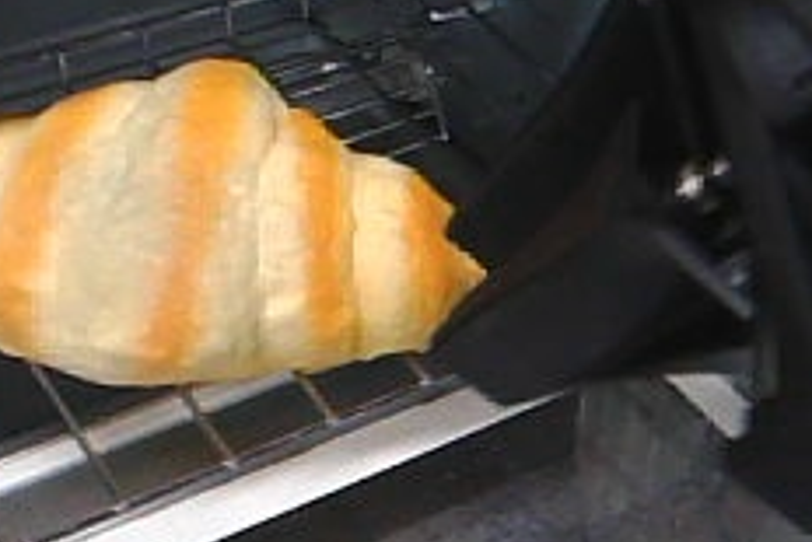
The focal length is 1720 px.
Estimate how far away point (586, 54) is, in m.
0.289
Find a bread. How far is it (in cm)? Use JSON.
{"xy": [169, 229], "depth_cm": 32.7}
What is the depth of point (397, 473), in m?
0.444
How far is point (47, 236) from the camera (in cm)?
33.4
